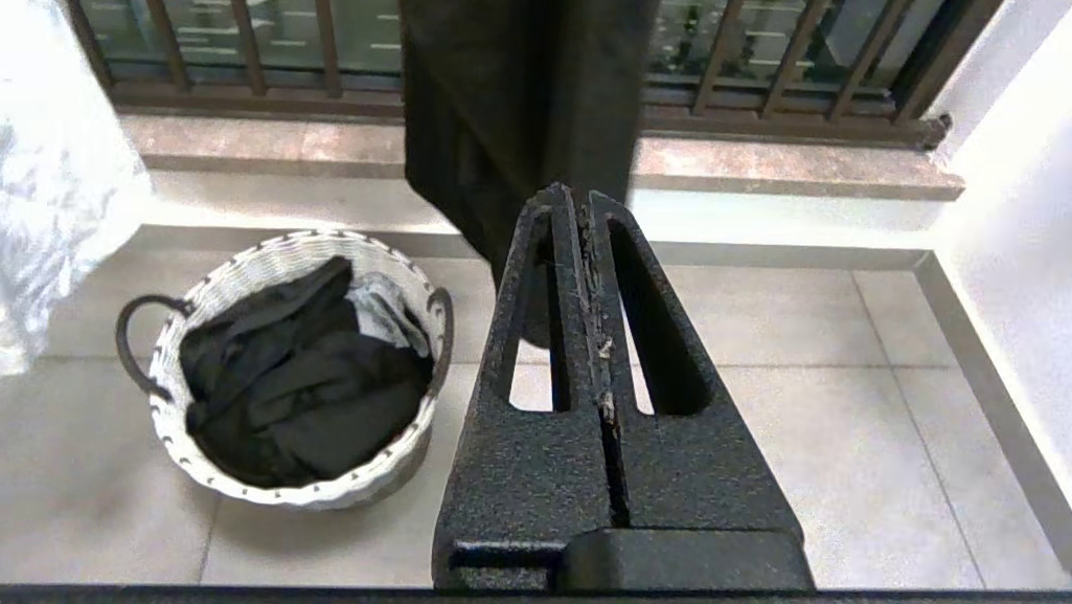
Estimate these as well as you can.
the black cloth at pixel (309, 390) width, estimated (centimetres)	25
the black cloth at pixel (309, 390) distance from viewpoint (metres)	0.84
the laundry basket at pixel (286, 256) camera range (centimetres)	96
